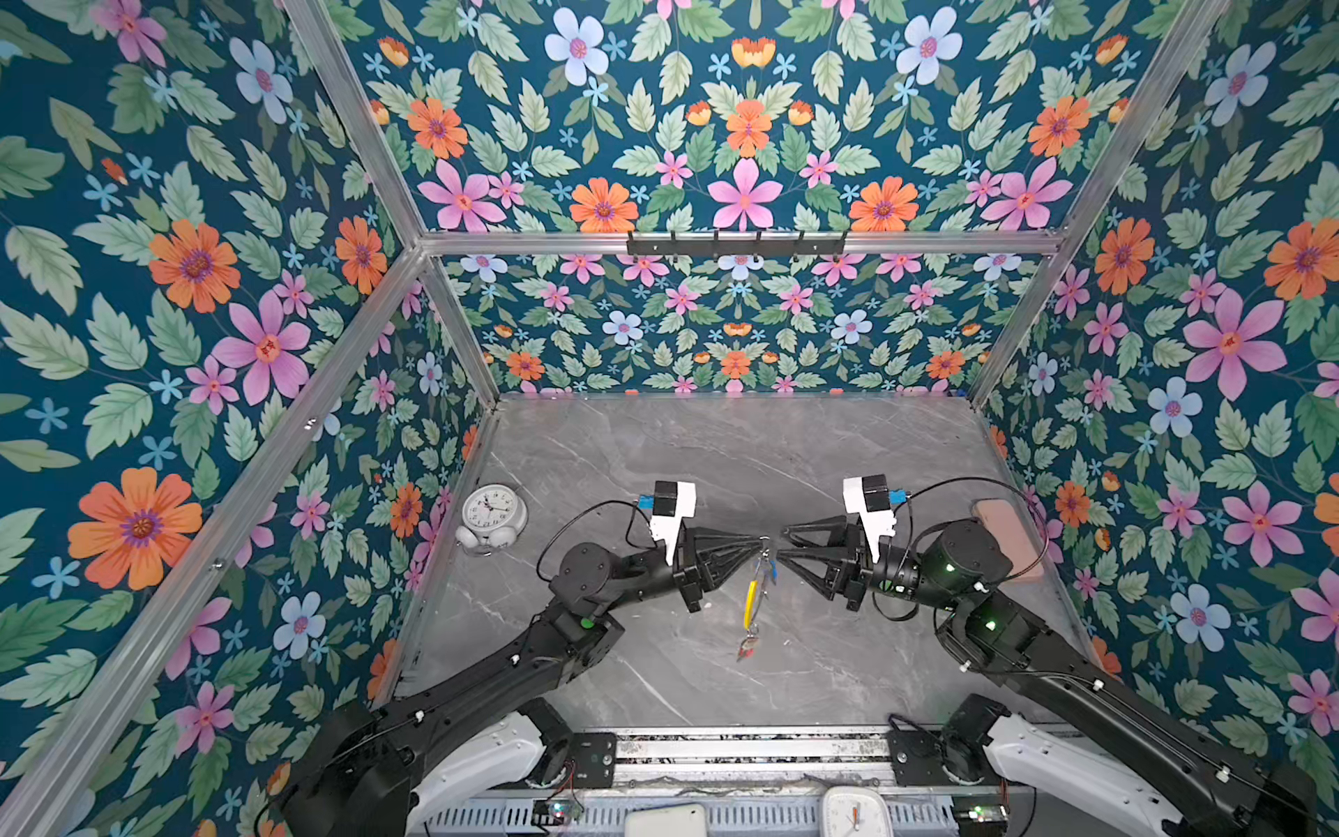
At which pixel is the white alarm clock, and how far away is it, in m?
(492, 515), 0.977 m
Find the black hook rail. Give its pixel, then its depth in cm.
(809, 245), 93.7 cm
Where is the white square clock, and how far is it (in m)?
(851, 811), 0.690 m
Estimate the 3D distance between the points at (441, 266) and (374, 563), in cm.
56.8
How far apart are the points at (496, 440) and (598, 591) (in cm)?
75.7
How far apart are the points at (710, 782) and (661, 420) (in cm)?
71.1
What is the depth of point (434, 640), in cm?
89.5
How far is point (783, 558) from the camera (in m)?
0.591
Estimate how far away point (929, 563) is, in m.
0.539
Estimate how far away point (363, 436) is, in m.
0.838
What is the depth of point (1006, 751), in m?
0.613
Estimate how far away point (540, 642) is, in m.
0.548
